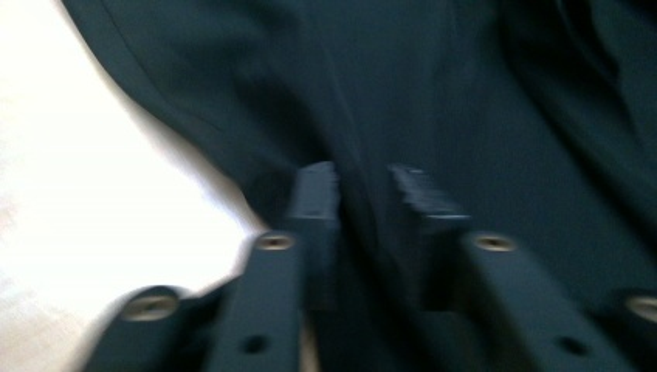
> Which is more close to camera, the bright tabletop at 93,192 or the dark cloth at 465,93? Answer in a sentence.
It looks like the bright tabletop is nearer.
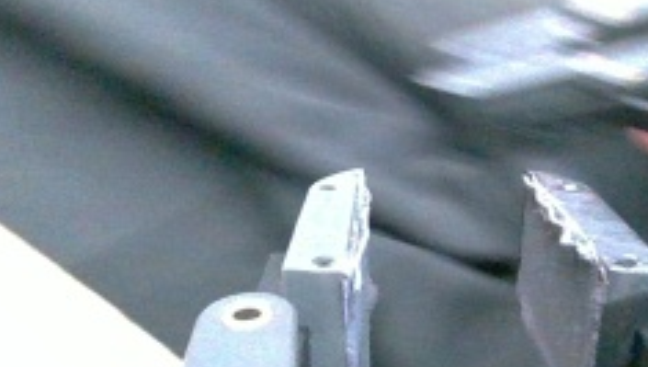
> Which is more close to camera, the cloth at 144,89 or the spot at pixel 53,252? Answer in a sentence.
It looks like the spot at pixel 53,252 is nearer.
